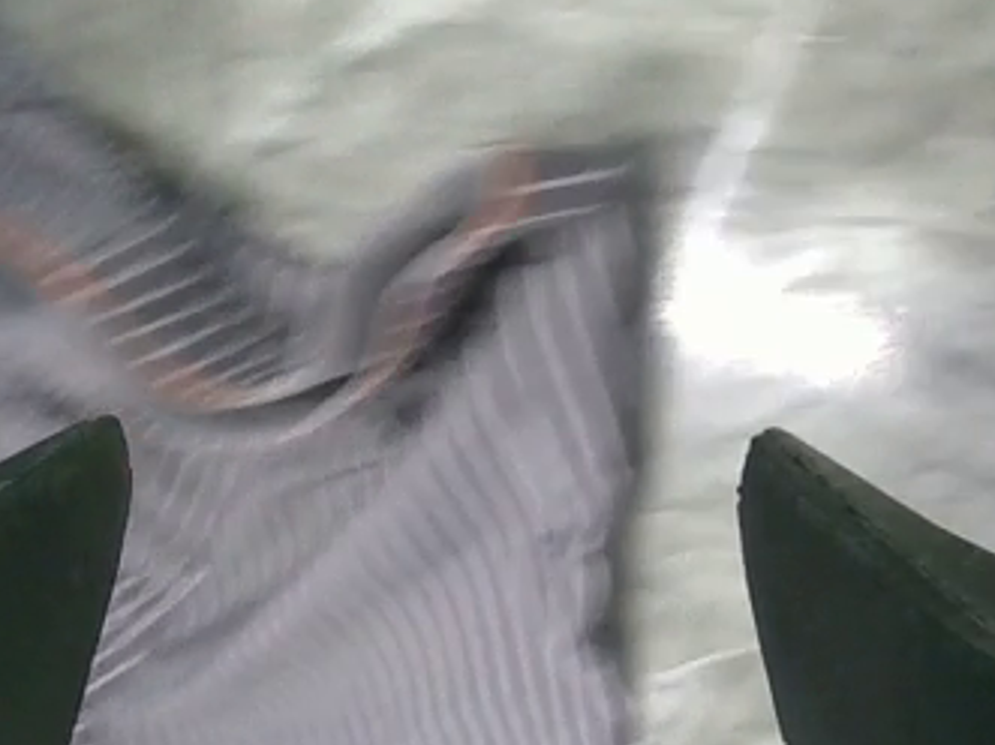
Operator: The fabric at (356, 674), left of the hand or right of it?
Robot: Left.
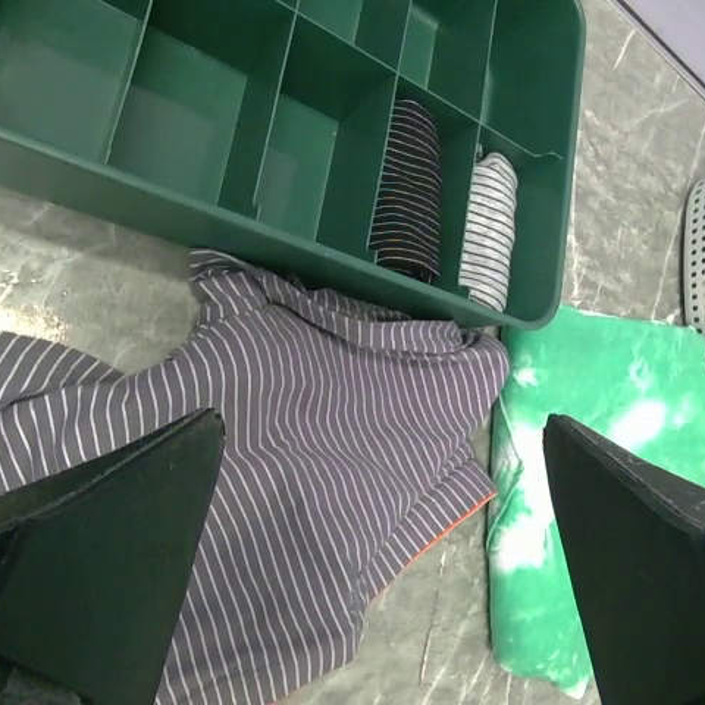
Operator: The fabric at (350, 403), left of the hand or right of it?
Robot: Left.
